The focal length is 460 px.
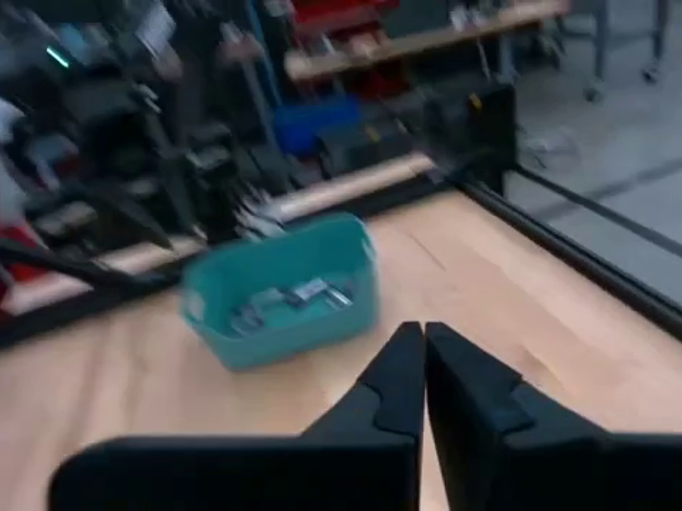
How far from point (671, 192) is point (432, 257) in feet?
6.843

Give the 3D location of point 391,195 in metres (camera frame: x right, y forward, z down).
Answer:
(0.081, 0.721, -0.095)

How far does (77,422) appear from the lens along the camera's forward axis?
1.585ft

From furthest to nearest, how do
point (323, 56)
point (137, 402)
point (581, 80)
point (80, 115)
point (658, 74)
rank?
point (581, 80), point (658, 74), point (323, 56), point (137, 402), point (80, 115)

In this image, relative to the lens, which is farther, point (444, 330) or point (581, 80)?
point (581, 80)

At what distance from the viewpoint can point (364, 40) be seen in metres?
2.713

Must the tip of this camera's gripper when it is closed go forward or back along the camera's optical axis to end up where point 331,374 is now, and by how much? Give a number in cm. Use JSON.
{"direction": "forward", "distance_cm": 34.4}

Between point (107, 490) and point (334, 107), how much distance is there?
268.9cm

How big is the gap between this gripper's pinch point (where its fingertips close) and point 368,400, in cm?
4.5

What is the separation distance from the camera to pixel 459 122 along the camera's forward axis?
2392 millimetres

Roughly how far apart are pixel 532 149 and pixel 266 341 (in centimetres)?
273.9

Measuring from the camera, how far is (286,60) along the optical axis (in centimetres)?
259.5

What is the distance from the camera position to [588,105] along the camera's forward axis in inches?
126.03

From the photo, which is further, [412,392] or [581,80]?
[581,80]

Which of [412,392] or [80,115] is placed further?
[80,115]

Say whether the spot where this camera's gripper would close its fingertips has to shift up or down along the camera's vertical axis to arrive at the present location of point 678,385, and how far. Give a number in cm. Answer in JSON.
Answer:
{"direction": "down", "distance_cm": 8.5}

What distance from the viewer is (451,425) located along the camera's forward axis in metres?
0.077

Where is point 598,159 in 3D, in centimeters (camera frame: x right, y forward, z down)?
(146.5, 248.5, -54.5)

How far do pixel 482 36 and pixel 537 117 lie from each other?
783 mm

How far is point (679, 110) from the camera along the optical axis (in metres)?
2.799

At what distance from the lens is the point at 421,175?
75.4 cm

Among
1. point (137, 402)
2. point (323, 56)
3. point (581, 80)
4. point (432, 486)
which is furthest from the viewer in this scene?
point (581, 80)

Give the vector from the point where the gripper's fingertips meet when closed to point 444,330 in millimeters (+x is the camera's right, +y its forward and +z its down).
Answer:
(2, -9, -3)

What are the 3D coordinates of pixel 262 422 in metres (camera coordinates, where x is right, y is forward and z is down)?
(-0.070, 0.422, 0.151)

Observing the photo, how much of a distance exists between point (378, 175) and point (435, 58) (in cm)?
254.2

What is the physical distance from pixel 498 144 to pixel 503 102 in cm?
21.9

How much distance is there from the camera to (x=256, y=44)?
2045mm
